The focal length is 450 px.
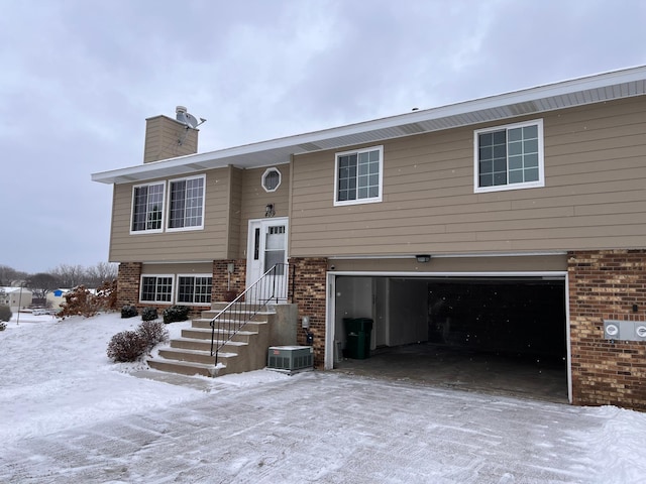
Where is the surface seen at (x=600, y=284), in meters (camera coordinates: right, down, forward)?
(4.51, 0.70, 7.30)

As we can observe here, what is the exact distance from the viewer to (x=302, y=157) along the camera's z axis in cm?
1073

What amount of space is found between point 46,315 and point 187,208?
126 feet

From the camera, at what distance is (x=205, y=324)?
399 inches

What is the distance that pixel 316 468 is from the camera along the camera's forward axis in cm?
445

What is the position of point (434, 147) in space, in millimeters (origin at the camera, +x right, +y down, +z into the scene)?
(2212, -1872, 8891)

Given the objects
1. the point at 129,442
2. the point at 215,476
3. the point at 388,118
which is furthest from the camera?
the point at 388,118

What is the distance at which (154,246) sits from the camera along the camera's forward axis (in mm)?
13484

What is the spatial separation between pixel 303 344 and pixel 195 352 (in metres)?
2.54

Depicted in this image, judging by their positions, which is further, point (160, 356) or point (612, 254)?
point (160, 356)

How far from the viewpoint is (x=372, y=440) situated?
534 centimetres

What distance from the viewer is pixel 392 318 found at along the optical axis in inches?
616

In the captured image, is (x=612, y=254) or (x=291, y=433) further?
(x=612, y=254)

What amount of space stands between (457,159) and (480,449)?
17.5 feet

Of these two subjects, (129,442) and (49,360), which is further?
(49,360)

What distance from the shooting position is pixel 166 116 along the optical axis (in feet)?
49.2

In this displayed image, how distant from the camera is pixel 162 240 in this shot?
13344 millimetres

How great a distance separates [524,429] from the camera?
593 centimetres

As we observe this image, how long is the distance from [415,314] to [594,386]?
10129 mm

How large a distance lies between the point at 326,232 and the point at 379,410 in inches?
174

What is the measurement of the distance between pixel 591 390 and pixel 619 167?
360 cm

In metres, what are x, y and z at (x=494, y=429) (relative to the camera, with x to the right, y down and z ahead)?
(2.25, 2.46, 5.90)

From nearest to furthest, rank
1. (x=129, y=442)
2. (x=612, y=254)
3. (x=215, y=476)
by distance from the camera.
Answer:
(x=215, y=476) → (x=129, y=442) → (x=612, y=254)
